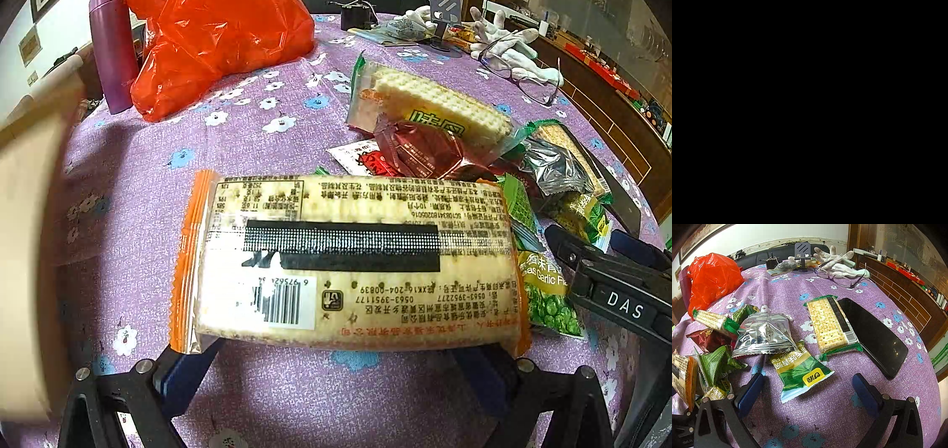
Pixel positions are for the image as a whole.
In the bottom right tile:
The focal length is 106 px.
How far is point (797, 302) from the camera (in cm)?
19.8
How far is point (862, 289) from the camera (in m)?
0.231
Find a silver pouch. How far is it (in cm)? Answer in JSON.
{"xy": [765, 335], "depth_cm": 9.2}
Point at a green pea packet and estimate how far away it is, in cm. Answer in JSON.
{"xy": [803, 370], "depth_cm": 9.4}
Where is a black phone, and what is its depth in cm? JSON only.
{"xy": [875, 337], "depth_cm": 13.4}
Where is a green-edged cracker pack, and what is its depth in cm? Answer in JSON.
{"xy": [830, 324], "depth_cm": 13.0}
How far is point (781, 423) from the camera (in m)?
0.081
